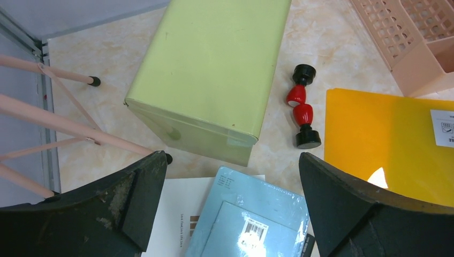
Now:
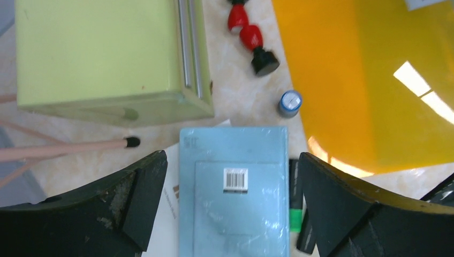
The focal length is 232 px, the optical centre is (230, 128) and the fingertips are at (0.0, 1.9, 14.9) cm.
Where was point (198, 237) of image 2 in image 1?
out of view
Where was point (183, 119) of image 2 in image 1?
[219, 157]
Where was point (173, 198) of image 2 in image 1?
[187, 226]
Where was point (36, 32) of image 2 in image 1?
[166, 49]
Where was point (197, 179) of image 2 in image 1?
[220, 216]
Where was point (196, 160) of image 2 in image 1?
[224, 200]
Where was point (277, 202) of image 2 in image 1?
out of view
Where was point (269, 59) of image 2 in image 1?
[313, 138]
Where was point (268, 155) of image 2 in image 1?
[290, 220]
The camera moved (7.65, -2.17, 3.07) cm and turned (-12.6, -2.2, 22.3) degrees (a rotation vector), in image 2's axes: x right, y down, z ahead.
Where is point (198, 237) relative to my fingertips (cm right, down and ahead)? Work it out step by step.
Match in image 1: out of view, so can't triangulate
Depth by eye ≈ 30.9 cm
Right of the camera ≈ -4.3 cm
Down from the camera ≈ 14.7 cm
Offset = (right, down, depth) - fingertips = (-4.3, 14.7, 30.9) - (0.0, 1.9, 14.9) = (-4.3, 12.8, 16.0) cm
Between the fingers? no
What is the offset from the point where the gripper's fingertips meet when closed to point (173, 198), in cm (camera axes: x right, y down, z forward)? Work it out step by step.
Match in image 1: (187, 226)
Lens distortion: small
Without the rotation = (187, 226) rotated by (12.6, 2.2, -22.3) degrees = (227, 178)
Shift in x = 227 - 173 = 54 px
Pixels from centre = 227 - 230 = -3 px
Depth = (focal length * move right - pixels from centre * move ahead) / shift = (232 * 7.65 - (-3) * 3.07) / 54 = (1774.8 - (-9.21)) / 54 = 1784.01 / 54 = 33.0 cm
Right of the camera = (x - centre x) * depth / focal length = (173 - 230) * 33.0 / 232 = -8.1 cm
Down from the camera = (y - centre y) * depth / focal length = (198 - 128) * 33.0 / 232 = 10.0 cm
Offset = (right, down, depth) - fingertips = (-8.1, 10.0, 33.0) - (0.0, 1.9, 14.9) = (-8.1, 8.1, 18.1) cm
Between the fingers? no
